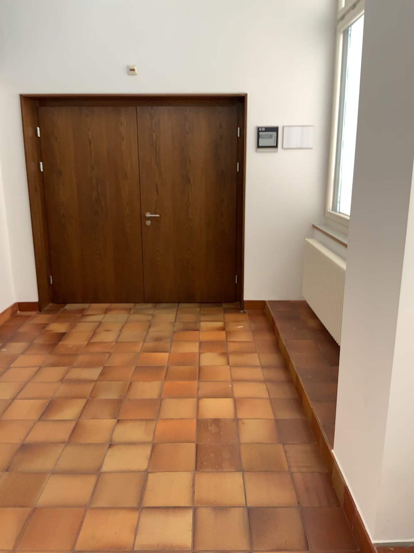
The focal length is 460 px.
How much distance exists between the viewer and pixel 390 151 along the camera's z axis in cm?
172

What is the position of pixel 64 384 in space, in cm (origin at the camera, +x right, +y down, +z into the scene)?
(-102, 83, 335)

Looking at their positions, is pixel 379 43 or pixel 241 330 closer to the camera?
pixel 379 43

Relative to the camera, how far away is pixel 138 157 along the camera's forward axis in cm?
489

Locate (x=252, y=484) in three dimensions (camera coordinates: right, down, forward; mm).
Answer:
(233, 1075, 2334)

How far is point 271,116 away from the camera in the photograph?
4.55m

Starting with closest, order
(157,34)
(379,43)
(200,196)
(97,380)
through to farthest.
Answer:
(379,43) → (97,380) → (157,34) → (200,196)

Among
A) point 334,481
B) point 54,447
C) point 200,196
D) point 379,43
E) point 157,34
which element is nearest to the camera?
point 379,43

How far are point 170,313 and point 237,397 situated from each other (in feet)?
6.06

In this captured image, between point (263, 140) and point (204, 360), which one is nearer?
point (204, 360)

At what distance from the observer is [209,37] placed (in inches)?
173

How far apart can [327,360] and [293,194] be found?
190 centimetres

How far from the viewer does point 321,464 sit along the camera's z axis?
247 centimetres

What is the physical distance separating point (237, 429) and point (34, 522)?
3.98 feet

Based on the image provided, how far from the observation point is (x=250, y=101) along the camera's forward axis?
4.51 meters

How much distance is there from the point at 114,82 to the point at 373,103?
334 cm

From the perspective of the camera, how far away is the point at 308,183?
4715 millimetres

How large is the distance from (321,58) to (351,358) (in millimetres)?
3436

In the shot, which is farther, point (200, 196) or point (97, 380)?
point (200, 196)

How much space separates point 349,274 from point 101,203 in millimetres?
3606

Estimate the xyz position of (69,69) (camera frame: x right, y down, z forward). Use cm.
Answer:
(-132, -194, 446)

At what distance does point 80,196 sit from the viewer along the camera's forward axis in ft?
16.4

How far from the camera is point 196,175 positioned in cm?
494
